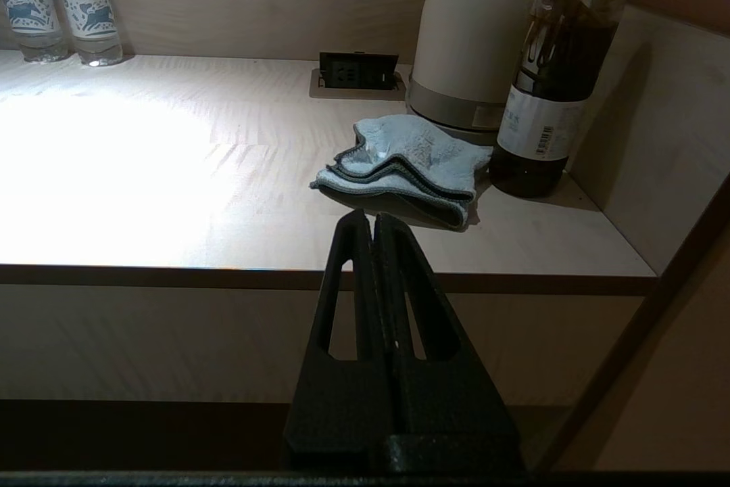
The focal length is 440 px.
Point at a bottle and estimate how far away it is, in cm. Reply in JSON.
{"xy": [572, 29], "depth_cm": 31.3}
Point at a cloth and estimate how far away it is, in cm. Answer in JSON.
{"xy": [407, 161], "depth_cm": 35.7}
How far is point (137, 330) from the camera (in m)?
0.342
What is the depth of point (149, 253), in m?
0.318
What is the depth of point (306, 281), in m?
0.318
